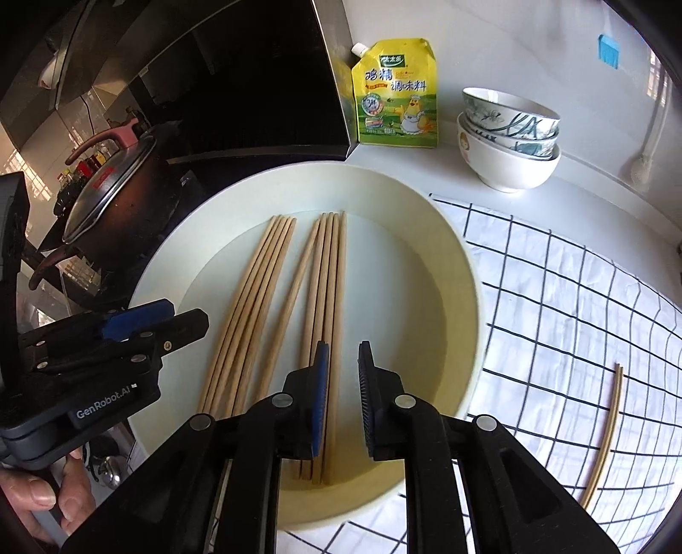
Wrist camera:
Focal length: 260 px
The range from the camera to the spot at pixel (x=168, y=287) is 233 millimeters.
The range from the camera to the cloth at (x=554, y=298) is 195 millimeters.
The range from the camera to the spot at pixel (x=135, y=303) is 194 millimeters.
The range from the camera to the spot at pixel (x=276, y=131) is 379 millimeters.
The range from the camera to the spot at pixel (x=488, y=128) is 201 millimeters.
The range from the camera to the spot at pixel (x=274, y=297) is 229 millimeters.
